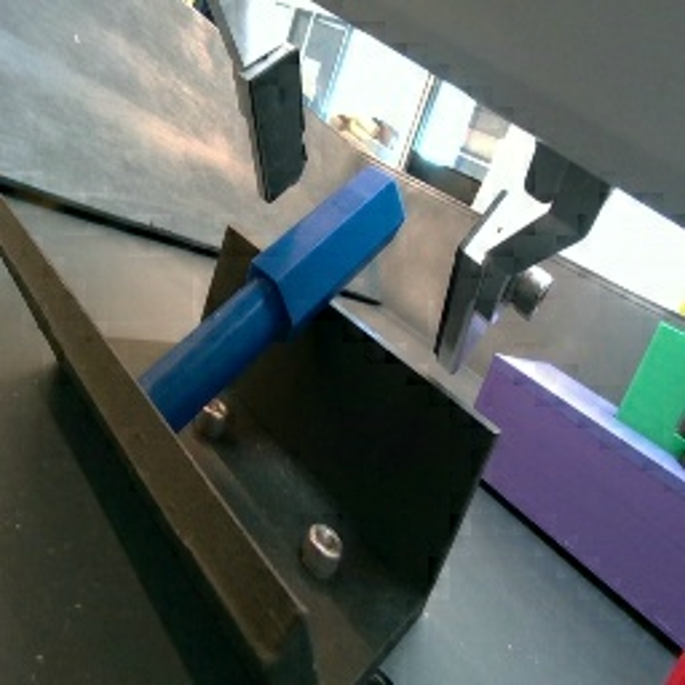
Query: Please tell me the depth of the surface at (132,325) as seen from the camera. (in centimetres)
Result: Roughly 18.6 cm from the viewpoint.
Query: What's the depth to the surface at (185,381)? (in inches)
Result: I'd estimate 4.3 in.
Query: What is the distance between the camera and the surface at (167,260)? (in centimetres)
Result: That's 28.7 cm.
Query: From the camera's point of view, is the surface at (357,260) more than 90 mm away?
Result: yes
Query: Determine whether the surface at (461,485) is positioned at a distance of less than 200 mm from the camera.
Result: yes
